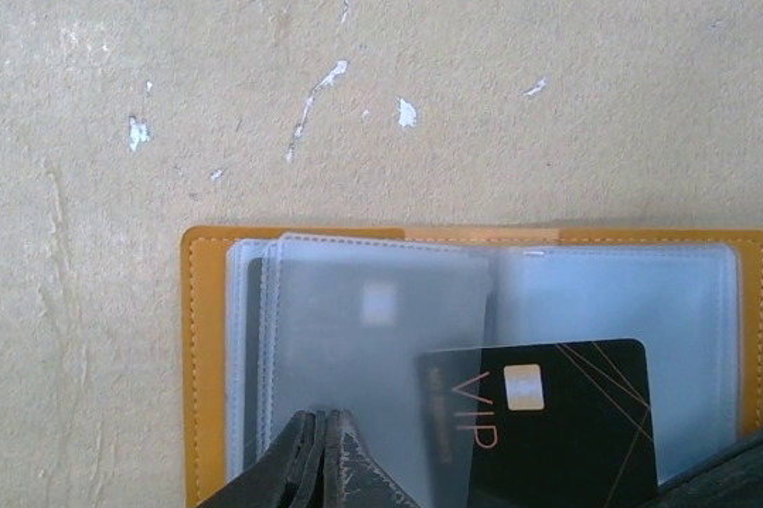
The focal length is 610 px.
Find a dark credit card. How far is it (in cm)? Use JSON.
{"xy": [537, 416], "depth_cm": 15.2}
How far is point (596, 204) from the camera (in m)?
0.170
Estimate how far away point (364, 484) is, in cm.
9.4
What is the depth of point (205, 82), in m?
0.158
